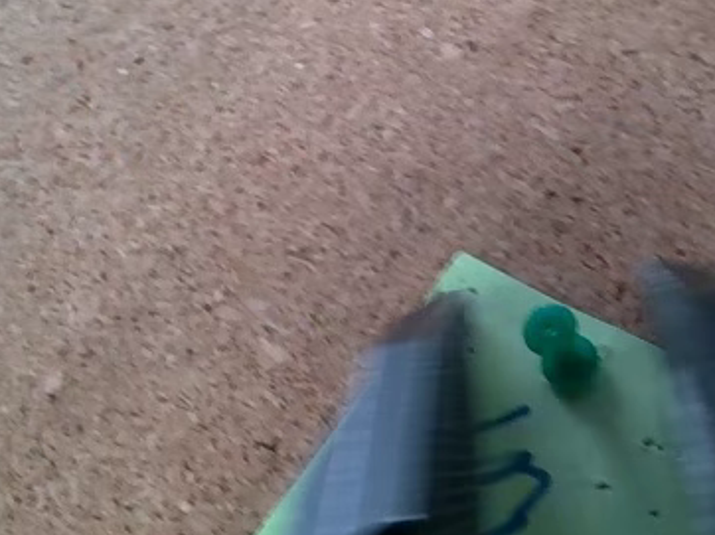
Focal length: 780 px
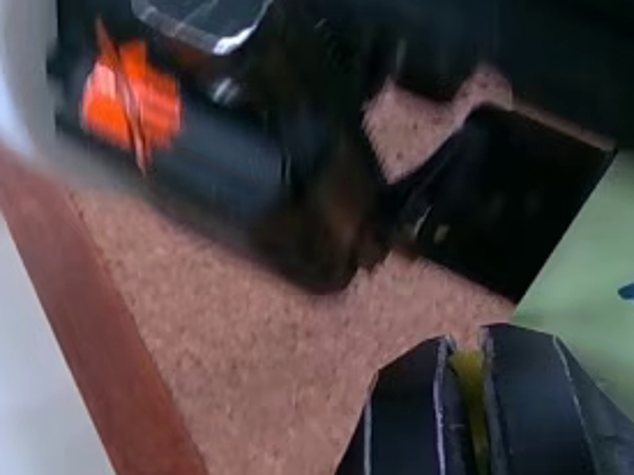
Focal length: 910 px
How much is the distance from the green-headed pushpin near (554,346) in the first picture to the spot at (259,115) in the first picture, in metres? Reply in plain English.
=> About 0.08 m.
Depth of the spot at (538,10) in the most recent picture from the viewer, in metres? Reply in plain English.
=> That's 0.09 m.
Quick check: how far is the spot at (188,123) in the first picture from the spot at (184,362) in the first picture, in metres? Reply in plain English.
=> 0.05 m
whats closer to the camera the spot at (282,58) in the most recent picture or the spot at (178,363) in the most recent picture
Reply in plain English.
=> The spot at (282,58) in the most recent picture is nearer.
